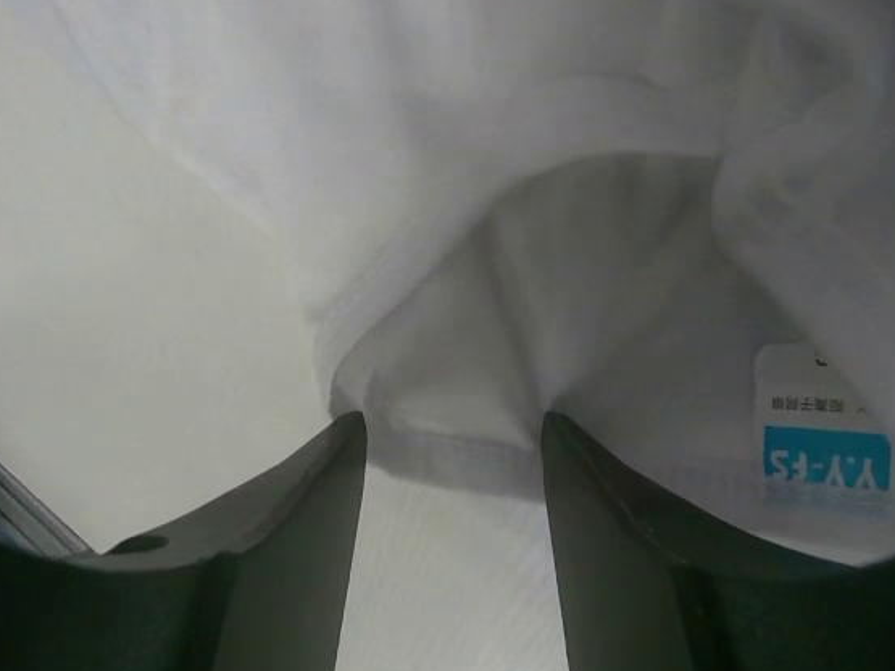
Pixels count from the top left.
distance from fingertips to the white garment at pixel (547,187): 0.062 m
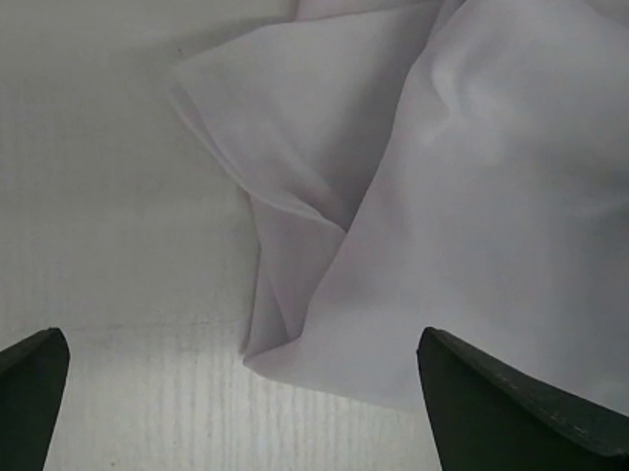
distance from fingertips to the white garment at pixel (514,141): 0.132 m
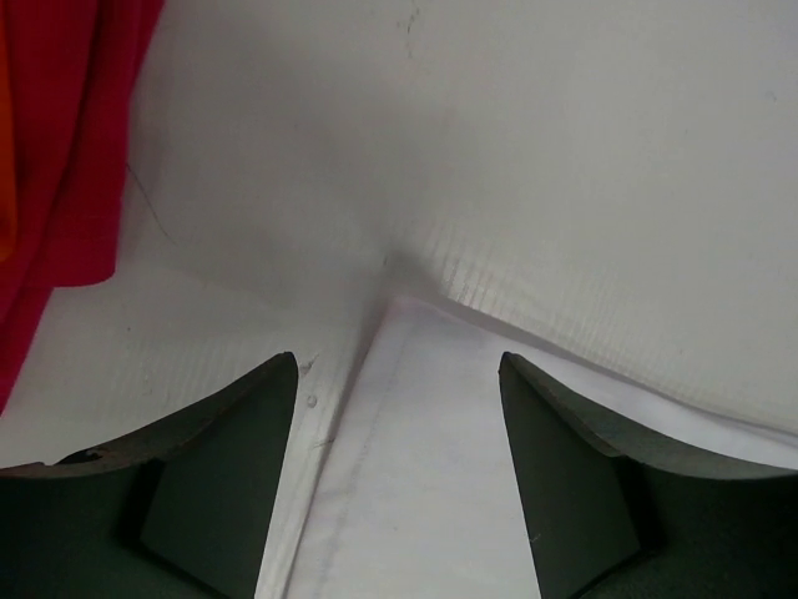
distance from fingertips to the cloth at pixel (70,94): 0.108 m
